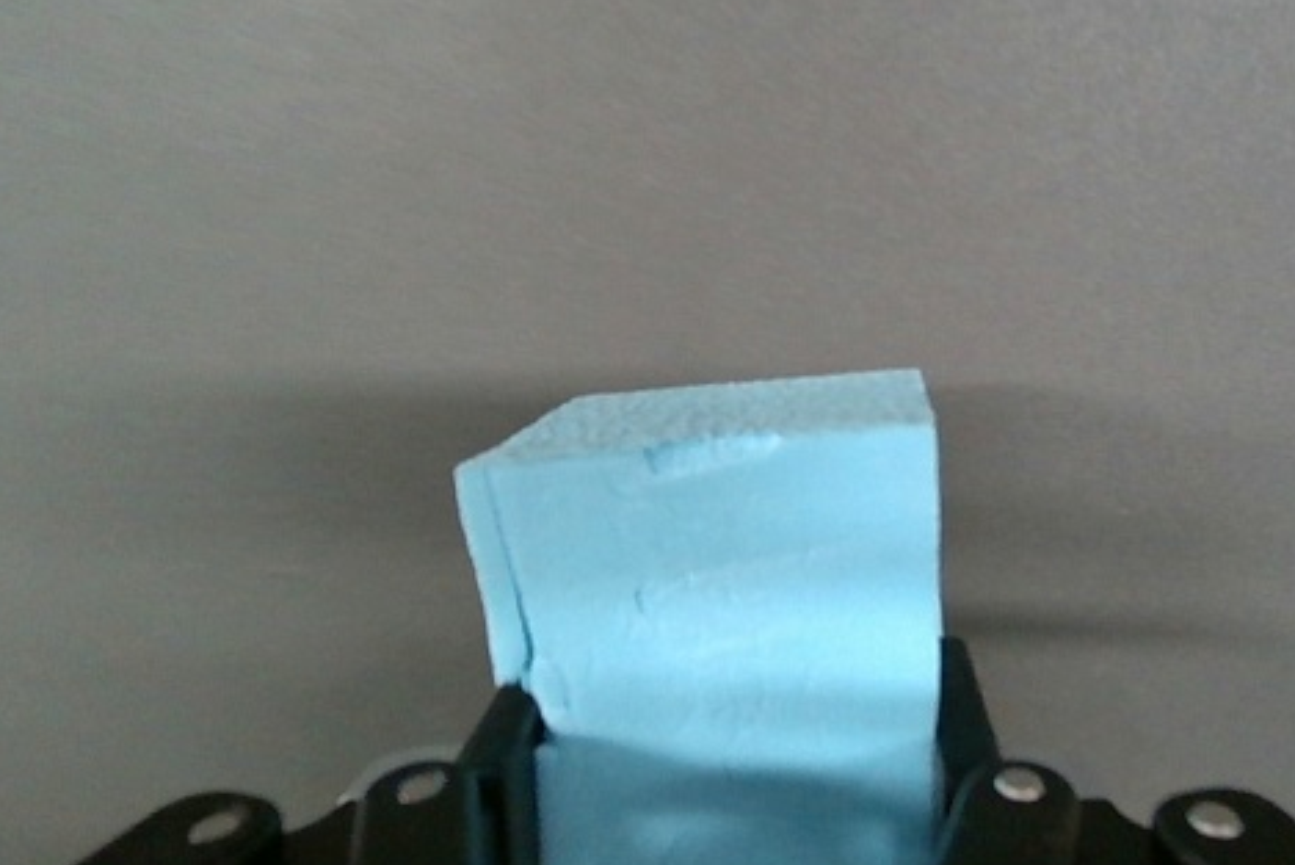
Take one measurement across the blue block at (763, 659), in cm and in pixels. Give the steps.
Actual span ≈ 5.2 cm
Endpoints: (500, 681), (937, 646)
Apparent span = sqrt((937 - 500)^2 + (681 - 646)^2) = 438 px
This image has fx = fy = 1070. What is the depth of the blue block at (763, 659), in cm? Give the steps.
Distance = focal length * actual span / apparent span = 1070 * 5.2 / 438 = 12.7 cm
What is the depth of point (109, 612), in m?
0.229
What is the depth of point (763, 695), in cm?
12.6
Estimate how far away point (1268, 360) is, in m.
0.207
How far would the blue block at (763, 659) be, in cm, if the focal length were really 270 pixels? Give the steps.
Distance = focal length * actual span / apparent span = 270 * 5.2 / 438 = 3.2 cm
